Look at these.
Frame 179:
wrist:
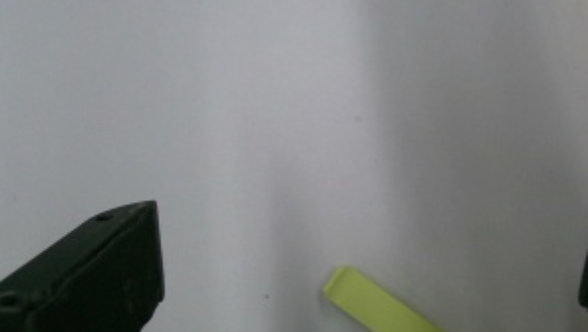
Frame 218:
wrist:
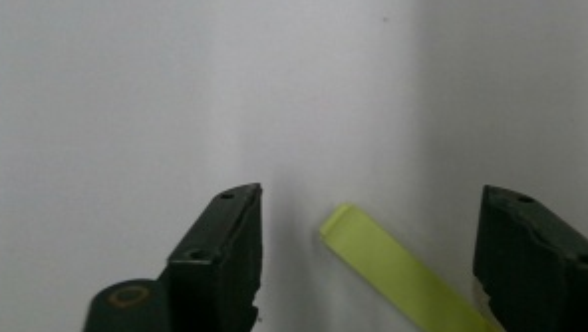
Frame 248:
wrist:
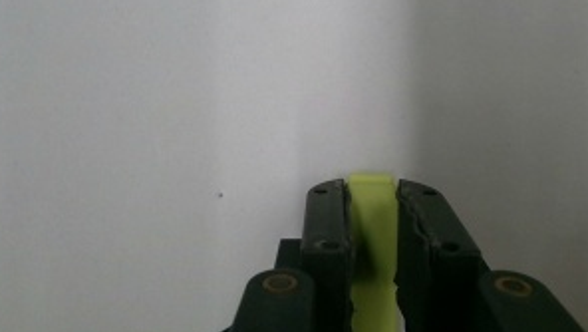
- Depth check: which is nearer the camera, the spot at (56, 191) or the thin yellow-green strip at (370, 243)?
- In the depth comparison of the spot at (56, 191) and the thin yellow-green strip at (370, 243), the closer one is the thin yellow-green strip at (370, 243).
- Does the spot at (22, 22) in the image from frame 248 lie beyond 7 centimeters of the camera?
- Yes
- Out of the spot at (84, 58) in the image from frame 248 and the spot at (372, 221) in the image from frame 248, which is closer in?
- Out of the spot at (84, 58) in the image from frame 248 and the spot at (372, 221) in the image from frame 248, closest to the camera is the spot at (372, 221) in the image from frame 248.
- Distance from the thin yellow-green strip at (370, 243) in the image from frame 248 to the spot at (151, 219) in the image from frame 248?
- The real-world distance between the spot at (151, 219) in the image from frame 248 and the thin yellow-green strip at (370, 243) in the image from frame 248 is approximately 6 centimeters.
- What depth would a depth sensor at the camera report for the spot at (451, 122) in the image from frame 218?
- The spot at (451, 122) in the image from frame 218 lies at roughly 13 centimeters from the camera.
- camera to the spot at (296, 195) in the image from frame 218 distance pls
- The distance from the camera to the spot at (296, 195) in the image from frame 218 is 12 centimeters.
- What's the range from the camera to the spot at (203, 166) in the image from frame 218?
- The spot at (203, 166) in the image from frame 218 sits 12 centimeters from the camera.
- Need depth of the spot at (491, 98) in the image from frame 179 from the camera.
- The depth of the spot at (491, 98) in the image from frame 179 is 17 centimeters.
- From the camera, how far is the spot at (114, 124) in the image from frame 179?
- The spot at (114, 124) in the image from frame 179 sits 17 centimeters from the camera.
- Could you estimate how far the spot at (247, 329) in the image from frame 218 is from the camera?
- The distance between the lens and the spot at (247, 329) in the image from frame 218 is 8 centimeters.
